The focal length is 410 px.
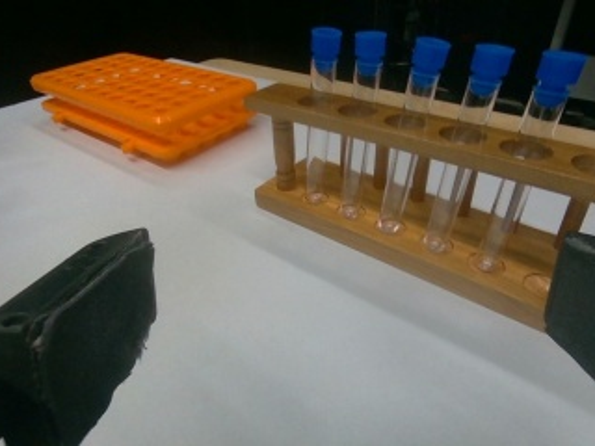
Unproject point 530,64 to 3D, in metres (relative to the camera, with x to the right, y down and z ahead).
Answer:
(1.135, -0.773, 1.920)

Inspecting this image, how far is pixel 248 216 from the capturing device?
0.30 metres

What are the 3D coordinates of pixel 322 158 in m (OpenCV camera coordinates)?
(0.017, -0.042, 0.262)

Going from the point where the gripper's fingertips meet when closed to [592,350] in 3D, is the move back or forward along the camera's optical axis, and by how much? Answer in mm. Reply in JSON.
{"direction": "back", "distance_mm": 39}

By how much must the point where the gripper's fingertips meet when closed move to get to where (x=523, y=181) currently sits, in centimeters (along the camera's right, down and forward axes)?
(8.7, -2.5, 6.1)

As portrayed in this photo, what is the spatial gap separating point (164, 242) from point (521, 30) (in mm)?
2156

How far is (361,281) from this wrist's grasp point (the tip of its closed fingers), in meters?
0.13

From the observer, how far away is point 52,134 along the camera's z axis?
0.44 metres

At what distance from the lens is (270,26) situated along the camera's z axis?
164.8 cm

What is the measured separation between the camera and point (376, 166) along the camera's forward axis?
28.7 centimetres

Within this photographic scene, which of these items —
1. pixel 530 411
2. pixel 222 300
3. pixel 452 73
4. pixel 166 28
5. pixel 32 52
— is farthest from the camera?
pixel 452 73

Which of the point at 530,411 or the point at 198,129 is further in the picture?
the point at 198,129

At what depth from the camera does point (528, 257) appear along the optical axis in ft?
0.74

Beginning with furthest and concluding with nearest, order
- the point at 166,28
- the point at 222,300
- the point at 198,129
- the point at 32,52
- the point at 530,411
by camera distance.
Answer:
the point at 166,28, the point at 32,52, the point at 198,129, the point at 222,300, the point at 530,411

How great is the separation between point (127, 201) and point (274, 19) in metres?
1.53

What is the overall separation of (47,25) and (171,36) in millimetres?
482

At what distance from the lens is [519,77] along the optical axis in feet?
6.49

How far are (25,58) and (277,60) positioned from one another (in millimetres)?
975

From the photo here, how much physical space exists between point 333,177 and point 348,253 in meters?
0.07

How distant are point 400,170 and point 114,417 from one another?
0.614 feet

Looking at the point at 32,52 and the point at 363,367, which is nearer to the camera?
the point at 363,367

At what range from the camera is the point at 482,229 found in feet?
0.81

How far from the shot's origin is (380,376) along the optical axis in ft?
0.62

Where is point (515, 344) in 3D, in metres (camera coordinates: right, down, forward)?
(0.109, 0.061, 0.197)

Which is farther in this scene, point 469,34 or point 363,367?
point 469,34

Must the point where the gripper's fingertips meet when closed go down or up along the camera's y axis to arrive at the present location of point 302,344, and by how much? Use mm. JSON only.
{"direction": "down", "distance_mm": 56}

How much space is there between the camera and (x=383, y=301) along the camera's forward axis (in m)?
0.23
